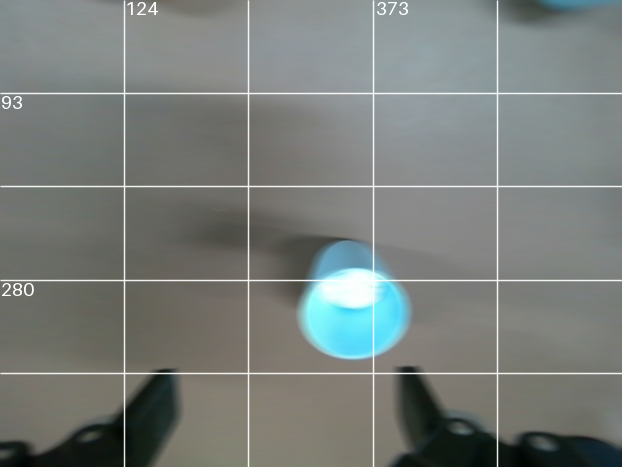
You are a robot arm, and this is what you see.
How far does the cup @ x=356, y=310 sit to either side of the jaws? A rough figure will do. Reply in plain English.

Measured left/right from the fingertips, the cup @ x=356, y=310 sits 0.05 m to the right.

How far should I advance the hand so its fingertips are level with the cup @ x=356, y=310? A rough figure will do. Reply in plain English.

The cup @ x=356, y=310 lies ahead of the gripper tips, along the gripper axis, by 0.17 m.

